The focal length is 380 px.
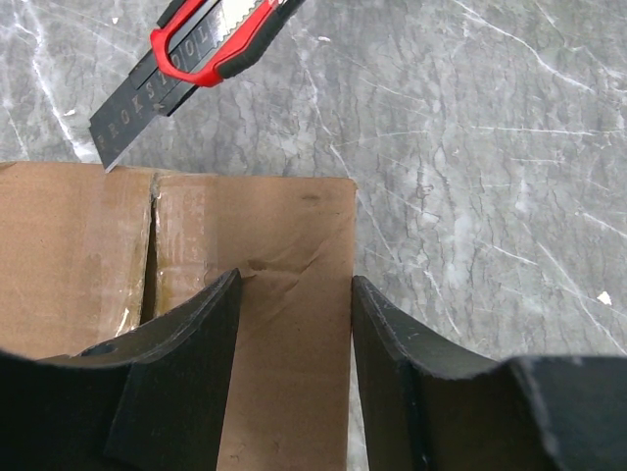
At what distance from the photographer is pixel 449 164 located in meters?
0.265

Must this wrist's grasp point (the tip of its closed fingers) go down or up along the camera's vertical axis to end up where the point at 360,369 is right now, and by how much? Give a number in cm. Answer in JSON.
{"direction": "down", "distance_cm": 2.3}

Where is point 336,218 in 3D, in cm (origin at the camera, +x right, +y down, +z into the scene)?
(0.9, -0.8, 14.8)

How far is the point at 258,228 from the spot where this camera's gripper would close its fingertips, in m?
0.026

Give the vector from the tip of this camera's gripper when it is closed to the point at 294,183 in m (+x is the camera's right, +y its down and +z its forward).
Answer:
(-0.001, -0.039, 0.001)

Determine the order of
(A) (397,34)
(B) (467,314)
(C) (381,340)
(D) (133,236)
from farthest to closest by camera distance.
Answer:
(A) (397,34) → (B) (467,314) → (D) (133,236) → (C) (381,340)

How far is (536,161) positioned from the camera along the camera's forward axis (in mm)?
267

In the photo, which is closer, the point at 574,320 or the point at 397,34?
the point at 574,320

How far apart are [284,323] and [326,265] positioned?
27 millimetres

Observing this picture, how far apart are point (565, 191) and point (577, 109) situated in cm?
6.4

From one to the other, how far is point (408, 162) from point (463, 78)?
0.079 meters

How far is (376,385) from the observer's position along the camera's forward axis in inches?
3.57

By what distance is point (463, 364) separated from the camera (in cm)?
6.7

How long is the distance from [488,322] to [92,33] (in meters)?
0.342

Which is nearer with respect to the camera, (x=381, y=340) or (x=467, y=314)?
(x=381, y=340)

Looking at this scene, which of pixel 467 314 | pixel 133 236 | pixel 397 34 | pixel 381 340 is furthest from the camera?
pixel 397 34

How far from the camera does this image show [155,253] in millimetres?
149

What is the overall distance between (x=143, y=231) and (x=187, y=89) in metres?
0.056

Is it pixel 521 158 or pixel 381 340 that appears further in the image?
pixel 521 158

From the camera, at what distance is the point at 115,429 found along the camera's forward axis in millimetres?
58

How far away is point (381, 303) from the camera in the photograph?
11.0 centimetres

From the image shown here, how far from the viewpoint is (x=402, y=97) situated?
0.273 metres

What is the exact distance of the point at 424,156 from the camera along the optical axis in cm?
26.6

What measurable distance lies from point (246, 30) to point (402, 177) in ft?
0.521

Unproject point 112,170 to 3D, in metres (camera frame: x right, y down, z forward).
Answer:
(-0.079, -0.027, 0.151)

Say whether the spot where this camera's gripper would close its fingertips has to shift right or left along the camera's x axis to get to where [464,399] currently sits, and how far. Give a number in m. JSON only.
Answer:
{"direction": "right", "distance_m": 0.024}

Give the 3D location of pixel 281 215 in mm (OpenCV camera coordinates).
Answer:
(-12, -9, 150)
